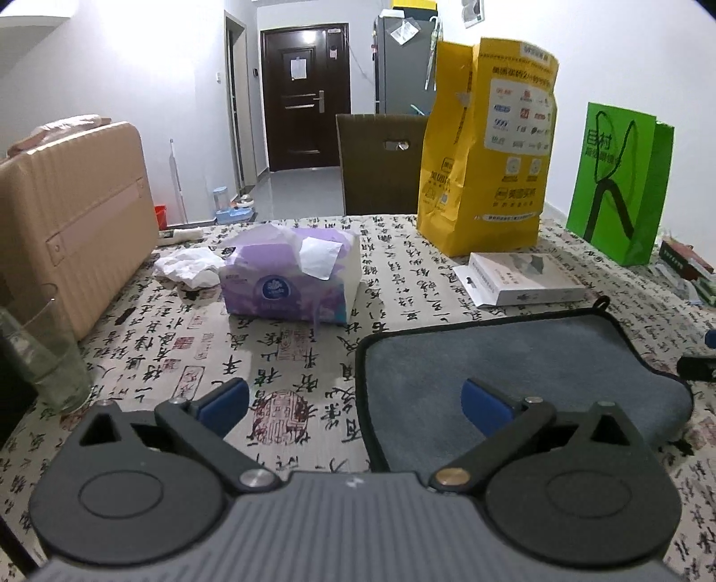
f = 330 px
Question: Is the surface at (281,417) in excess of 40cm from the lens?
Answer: no

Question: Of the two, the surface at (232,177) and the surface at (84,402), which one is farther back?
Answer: the surface at (232,177)

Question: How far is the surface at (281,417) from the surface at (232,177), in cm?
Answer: around 322.4cm

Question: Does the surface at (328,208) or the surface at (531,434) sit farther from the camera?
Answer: the surface at (328,208)

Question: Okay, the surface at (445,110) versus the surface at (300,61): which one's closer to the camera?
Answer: the surface at (445,110)

